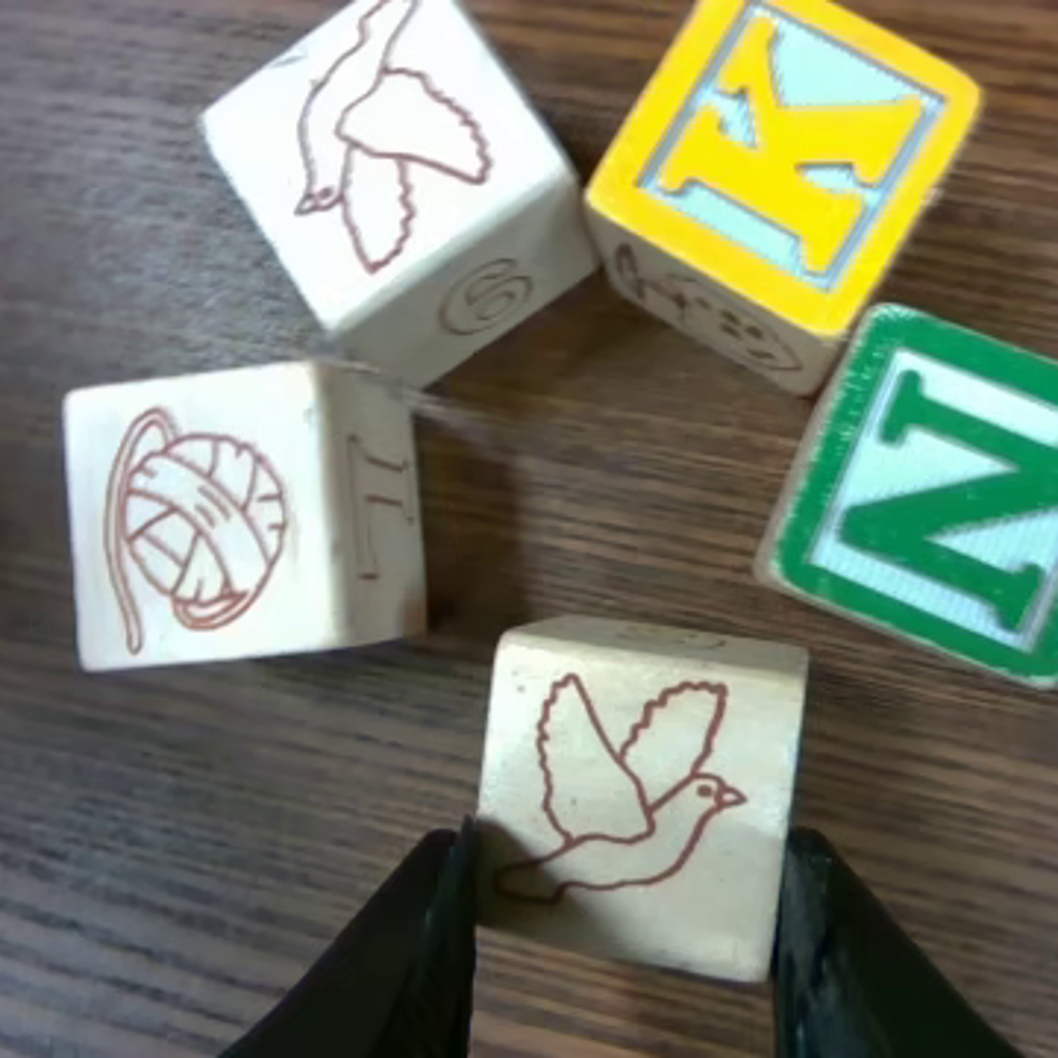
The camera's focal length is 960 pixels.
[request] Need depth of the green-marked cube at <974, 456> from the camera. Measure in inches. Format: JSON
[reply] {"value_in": 3.5}
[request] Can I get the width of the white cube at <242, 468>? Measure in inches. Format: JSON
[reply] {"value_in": 1.5}
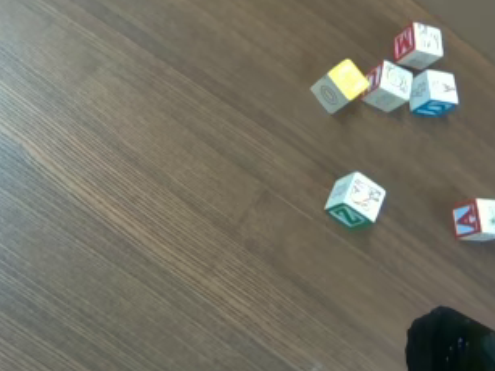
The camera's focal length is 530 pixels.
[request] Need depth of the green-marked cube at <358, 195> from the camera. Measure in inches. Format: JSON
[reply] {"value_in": 15.9}
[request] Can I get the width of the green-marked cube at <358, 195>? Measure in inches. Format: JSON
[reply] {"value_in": 1.5}
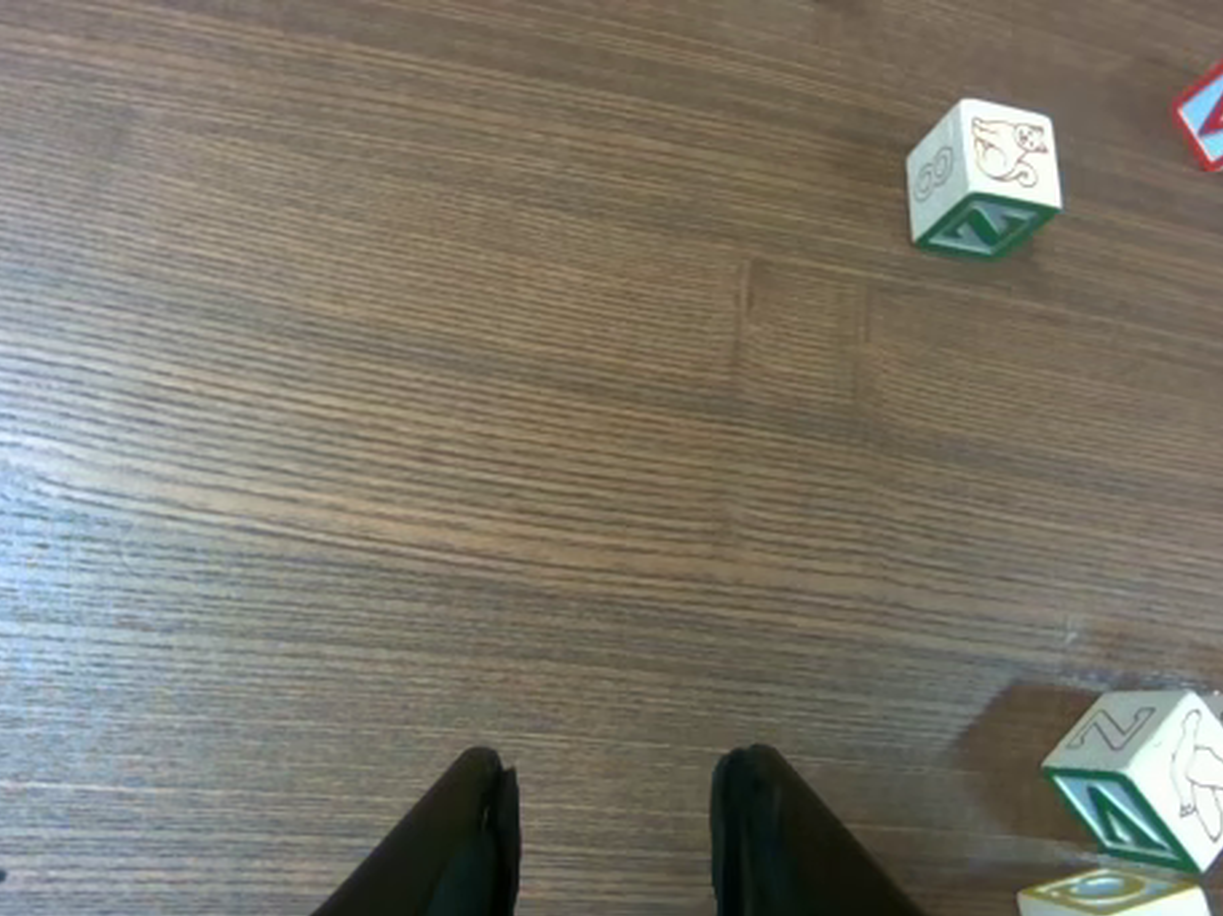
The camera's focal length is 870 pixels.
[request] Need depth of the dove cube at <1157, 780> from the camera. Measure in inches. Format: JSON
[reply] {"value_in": 7.8}
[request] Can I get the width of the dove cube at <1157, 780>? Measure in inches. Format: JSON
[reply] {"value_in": 1.6}
